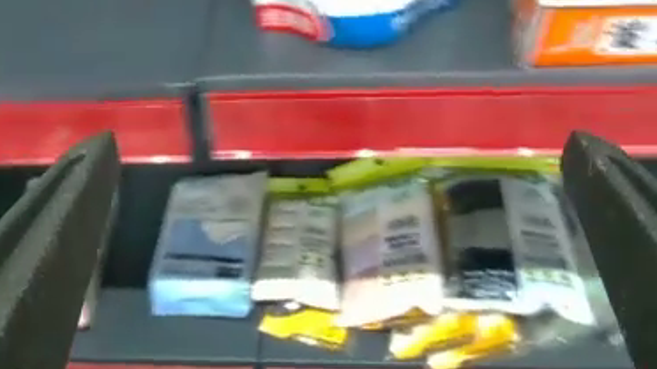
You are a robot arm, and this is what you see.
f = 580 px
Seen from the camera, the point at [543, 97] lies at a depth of 0.329 m.
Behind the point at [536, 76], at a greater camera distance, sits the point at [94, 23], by 0.051 m.
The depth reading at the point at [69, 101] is 0.332 m.
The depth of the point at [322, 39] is 0.349 m.
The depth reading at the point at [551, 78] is 0.328 m.
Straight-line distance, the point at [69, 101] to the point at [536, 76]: 0.264 m.
